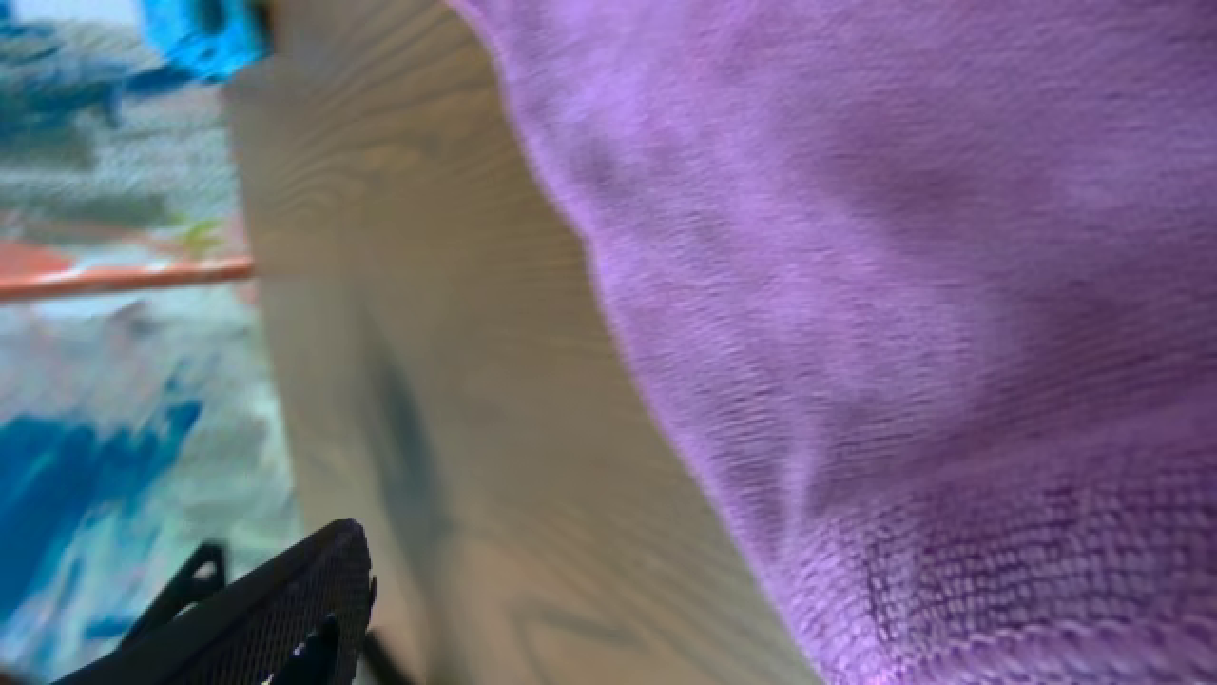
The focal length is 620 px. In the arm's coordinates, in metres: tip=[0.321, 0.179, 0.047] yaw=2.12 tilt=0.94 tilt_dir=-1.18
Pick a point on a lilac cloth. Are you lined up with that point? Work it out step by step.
Lilac cloth: pixel (881, 189)
Spot straight below the gripper: (813, 467)
Error right in the image ≈ 0.005 m
Error up in the image ≈ 0.054 m
Image right, in the arm's axes = (cos(yaw), sin(yaw)) = (cos(2.12), sin(2.12)) = (-0.522, 0.853)
Image up, in the arm's axes = (-sin(yaw), cos(yaw)) = (-0.853, -0.522)
Move = error right × image right + error up × image up = 0.005 × (-0.522, 0.853) + 0.054 × (-0.853, -0.522) = (-0.049, -0.024) m
Target = tip + move = (0.321, 0.179) + (-0.049, -0.024) = (0.272, 0.155) m
Distance to move = √((-0.049)² + (-0.024)²) = 0.055 m
Lined up (within 0.02 m)? 0.055 ≥ 0.02, so no
